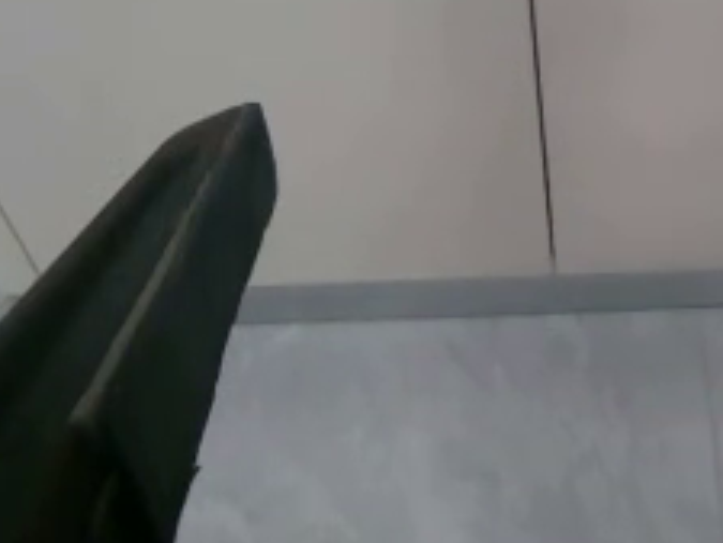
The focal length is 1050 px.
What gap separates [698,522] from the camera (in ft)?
2.612

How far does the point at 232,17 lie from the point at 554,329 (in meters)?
0.436

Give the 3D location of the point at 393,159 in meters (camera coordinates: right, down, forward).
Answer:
(0.028, -0.083, 0.773)

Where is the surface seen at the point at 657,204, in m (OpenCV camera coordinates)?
(0.228, -0.051, 0.773)

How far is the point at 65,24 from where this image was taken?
0.714 m

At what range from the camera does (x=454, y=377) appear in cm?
95.1

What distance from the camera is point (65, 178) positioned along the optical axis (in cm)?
82.7

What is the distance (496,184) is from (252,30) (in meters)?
0.211

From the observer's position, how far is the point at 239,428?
3.148 ft

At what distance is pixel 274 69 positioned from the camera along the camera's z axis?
0.721 meters

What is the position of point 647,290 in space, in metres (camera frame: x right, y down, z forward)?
(0.266, 0.019, 0.936)

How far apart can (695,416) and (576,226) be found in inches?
8.14

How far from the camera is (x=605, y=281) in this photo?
936 millimetres

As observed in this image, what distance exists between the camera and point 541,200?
78.6cm

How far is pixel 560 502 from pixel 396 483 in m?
0.137

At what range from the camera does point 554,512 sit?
2.733ft
